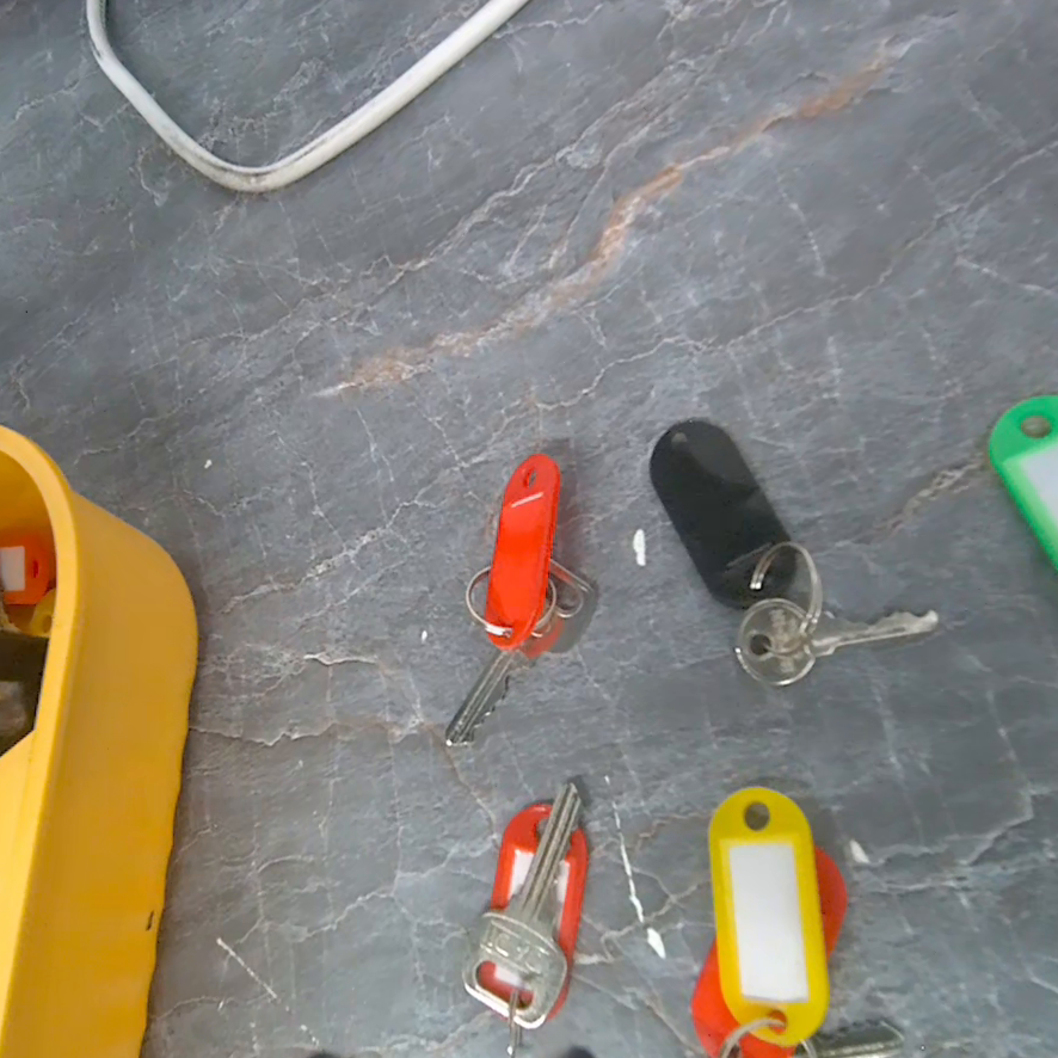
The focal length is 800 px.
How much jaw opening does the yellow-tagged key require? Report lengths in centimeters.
2.1

